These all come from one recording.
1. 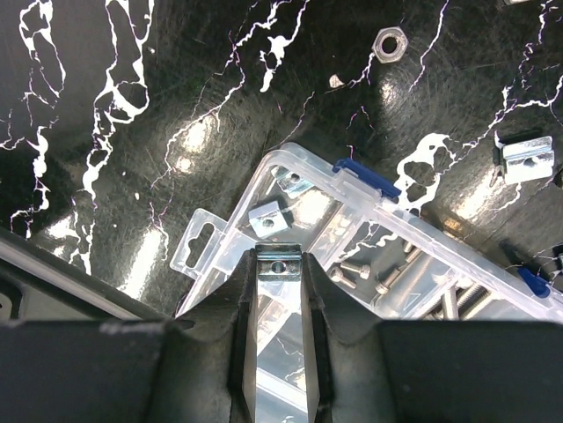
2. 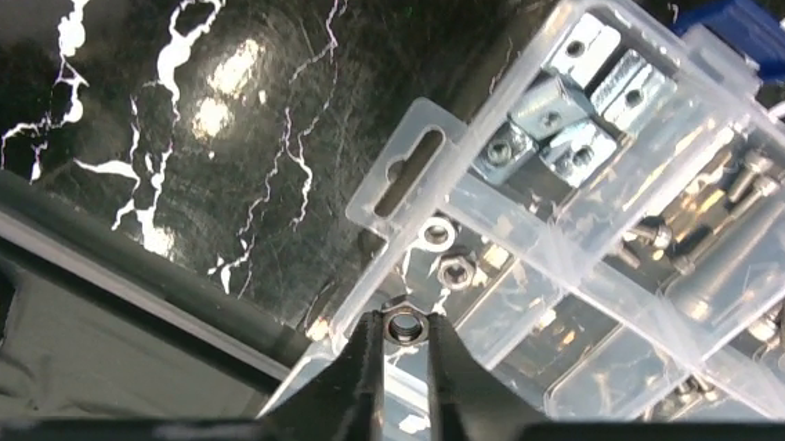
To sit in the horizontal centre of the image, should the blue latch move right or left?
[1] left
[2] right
[1]

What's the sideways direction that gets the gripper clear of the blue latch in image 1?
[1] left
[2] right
[1]

